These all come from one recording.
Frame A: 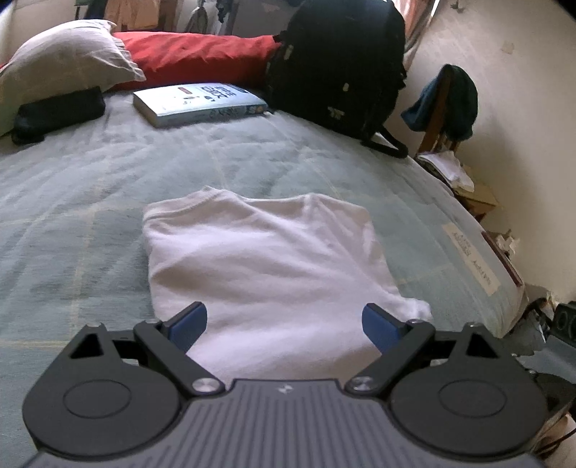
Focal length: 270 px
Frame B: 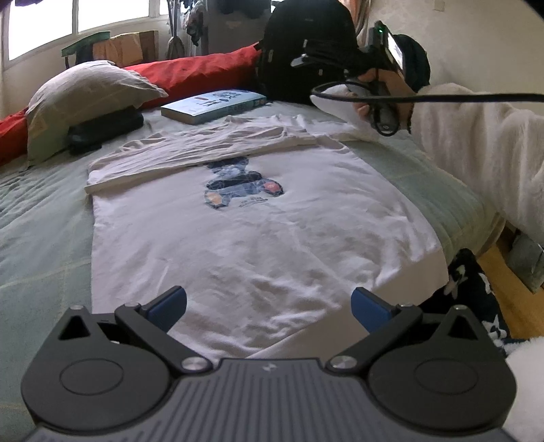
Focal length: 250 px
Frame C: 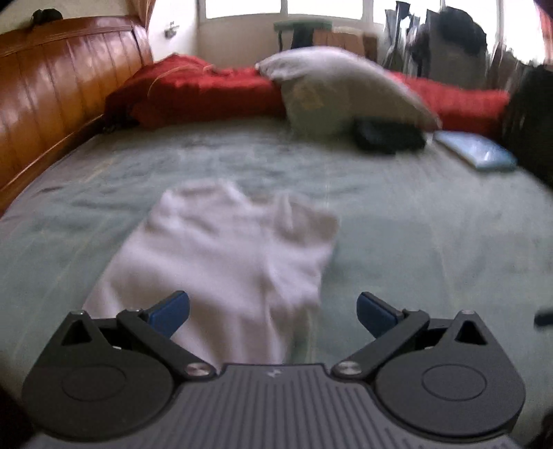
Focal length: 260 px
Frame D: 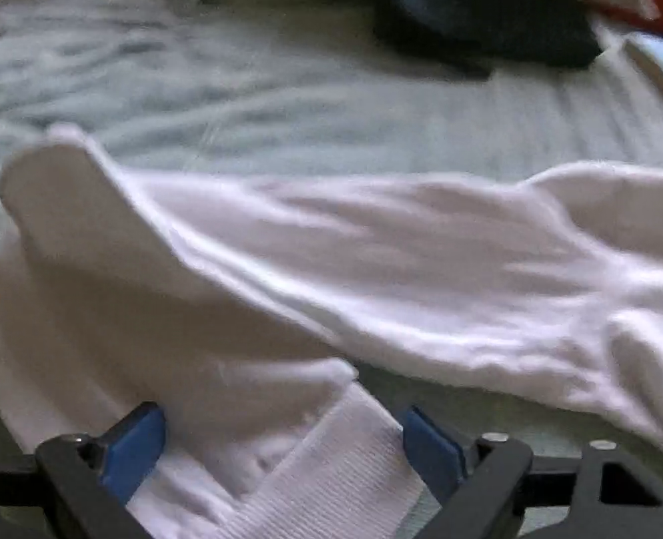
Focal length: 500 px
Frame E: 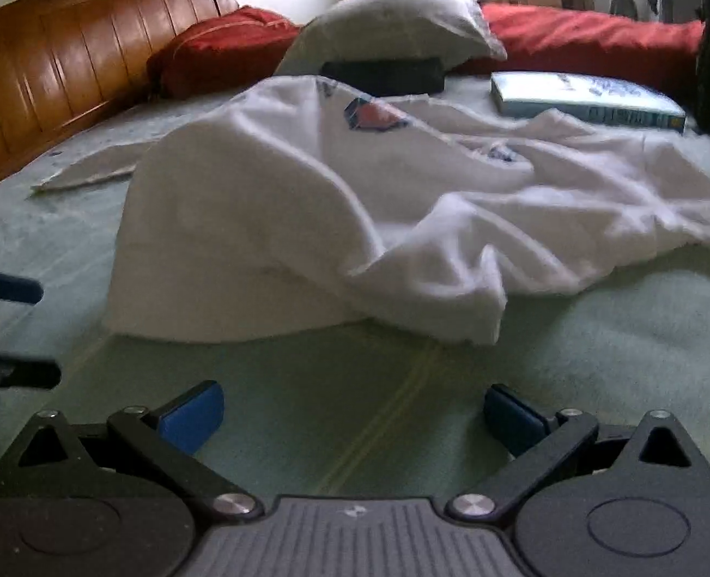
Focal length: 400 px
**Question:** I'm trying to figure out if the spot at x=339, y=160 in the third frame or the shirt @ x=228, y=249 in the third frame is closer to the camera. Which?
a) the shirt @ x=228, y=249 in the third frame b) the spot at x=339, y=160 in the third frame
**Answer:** a

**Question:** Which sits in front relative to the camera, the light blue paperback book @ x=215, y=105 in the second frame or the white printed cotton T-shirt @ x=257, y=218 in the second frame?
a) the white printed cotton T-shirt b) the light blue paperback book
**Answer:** a

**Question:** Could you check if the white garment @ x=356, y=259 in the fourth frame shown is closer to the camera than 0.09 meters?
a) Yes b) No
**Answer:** b

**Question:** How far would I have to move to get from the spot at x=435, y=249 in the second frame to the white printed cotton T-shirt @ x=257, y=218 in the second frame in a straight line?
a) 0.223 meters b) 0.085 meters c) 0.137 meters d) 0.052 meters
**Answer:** a

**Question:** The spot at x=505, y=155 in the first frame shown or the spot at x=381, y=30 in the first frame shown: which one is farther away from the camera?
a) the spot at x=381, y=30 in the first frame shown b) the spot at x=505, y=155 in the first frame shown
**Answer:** b

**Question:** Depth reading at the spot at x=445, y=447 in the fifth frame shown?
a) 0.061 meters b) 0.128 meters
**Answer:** b

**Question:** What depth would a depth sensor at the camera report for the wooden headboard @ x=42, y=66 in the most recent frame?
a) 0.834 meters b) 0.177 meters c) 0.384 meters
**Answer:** a

